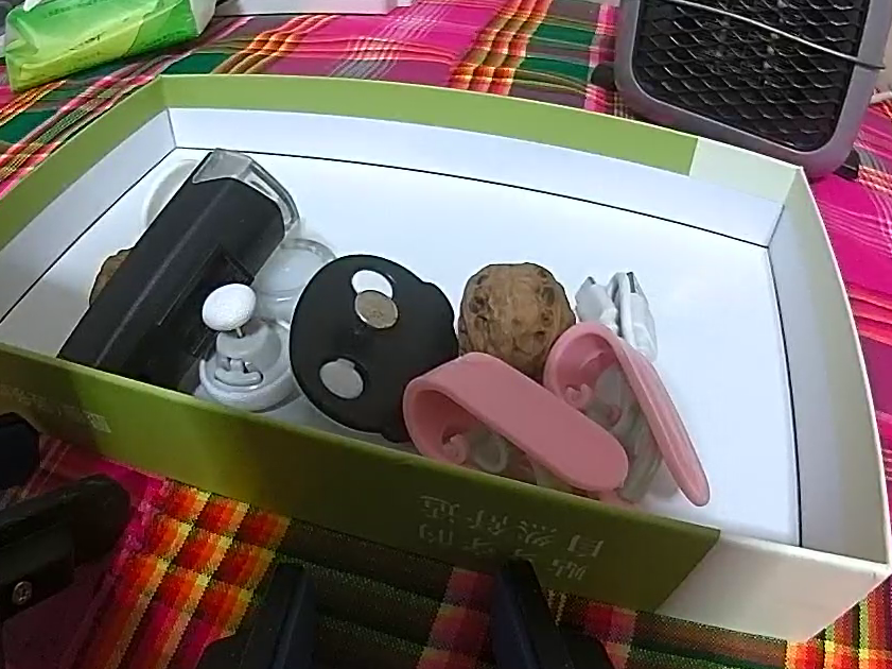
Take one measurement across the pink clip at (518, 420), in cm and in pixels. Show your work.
Real size: about 4.5 cm
Endpoints: (404, 393), (619, 444)
Size in pixels = sqrt((619 - 404)^2 + (444 - 393)^2) = 221 px
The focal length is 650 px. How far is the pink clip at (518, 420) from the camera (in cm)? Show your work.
Distance from the camera = focal length * real size / size in pixels = 650 * 4.5 / 221 = 13.2 cm
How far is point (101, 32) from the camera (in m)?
0.32
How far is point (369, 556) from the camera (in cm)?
13.4
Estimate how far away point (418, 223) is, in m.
0.20
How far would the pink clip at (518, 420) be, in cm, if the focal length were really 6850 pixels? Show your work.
Distance from the camera = focal length * real size / size in pixels = 6850 * 4.5 / 221 = 139.5 cm
